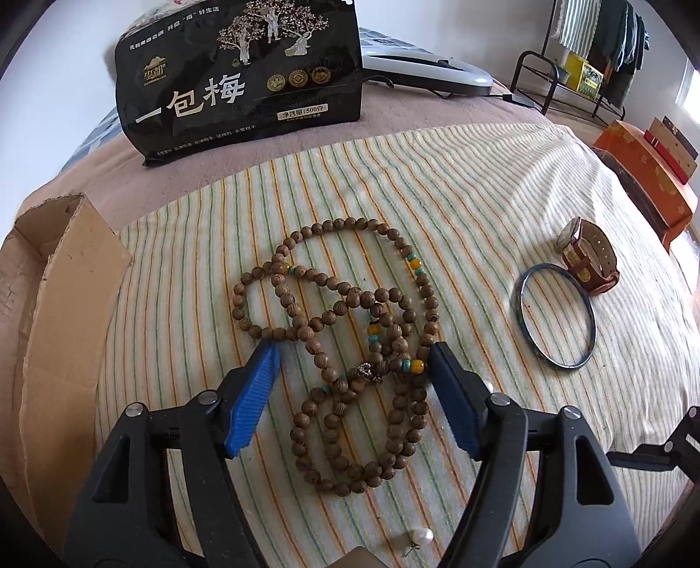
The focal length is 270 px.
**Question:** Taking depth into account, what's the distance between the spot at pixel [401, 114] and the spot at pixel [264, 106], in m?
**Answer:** About 0.139 metres apart.

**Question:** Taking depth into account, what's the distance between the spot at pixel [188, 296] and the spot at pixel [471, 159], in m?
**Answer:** About 0.231 metres apart.

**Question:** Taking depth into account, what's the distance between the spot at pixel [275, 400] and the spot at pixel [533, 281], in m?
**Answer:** About 0.154 metres apart.

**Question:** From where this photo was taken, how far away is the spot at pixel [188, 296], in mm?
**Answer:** Depth: 129 millimetres.

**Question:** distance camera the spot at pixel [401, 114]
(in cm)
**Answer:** About 24.4 centimetres.

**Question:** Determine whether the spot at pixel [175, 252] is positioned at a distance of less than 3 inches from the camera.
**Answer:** No

